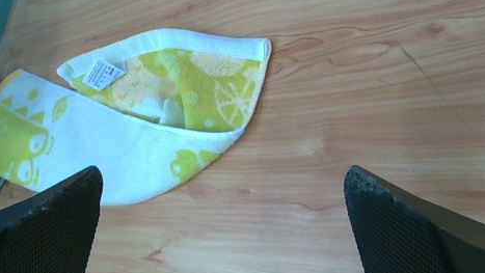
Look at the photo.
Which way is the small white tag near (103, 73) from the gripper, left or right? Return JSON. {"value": "left"}
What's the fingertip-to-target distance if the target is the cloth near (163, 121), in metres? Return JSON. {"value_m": 0.224}
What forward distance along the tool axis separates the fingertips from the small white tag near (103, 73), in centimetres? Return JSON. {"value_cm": 21.3}
